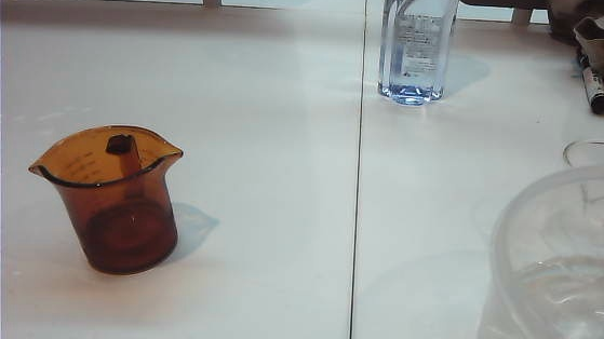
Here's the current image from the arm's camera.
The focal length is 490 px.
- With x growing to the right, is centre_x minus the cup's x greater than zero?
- Yes.
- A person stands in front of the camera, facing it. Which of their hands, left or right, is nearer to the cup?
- Right.
